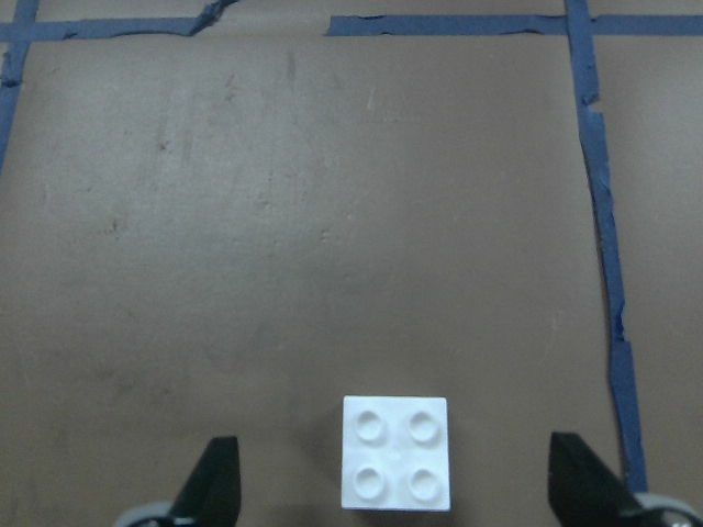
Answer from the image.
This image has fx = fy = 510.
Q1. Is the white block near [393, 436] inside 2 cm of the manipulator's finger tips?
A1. yes

